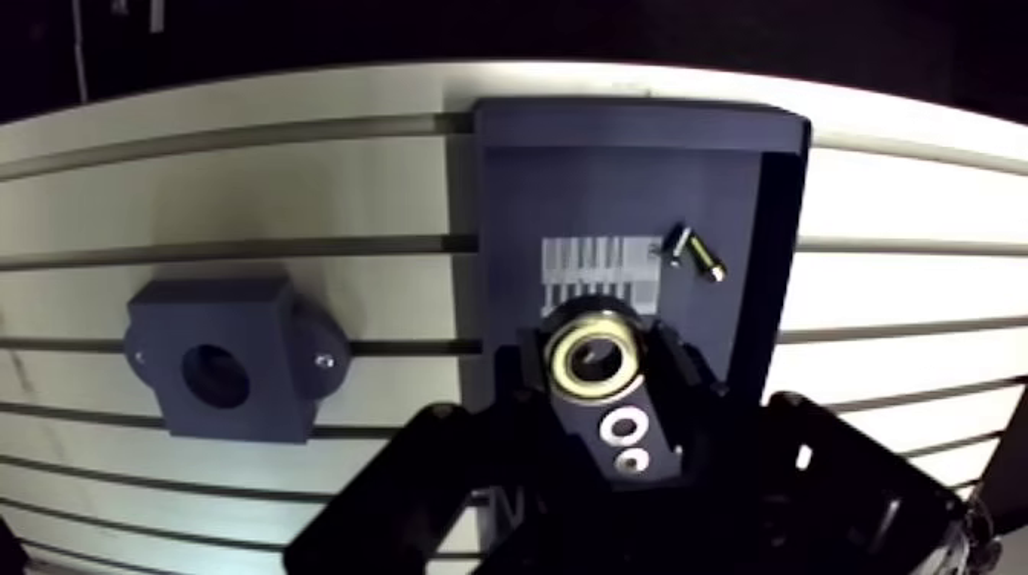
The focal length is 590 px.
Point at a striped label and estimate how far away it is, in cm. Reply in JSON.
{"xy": [589, 271], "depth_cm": 24.0}
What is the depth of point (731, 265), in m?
0.24
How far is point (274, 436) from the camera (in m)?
0.25
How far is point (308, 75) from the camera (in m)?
0.21
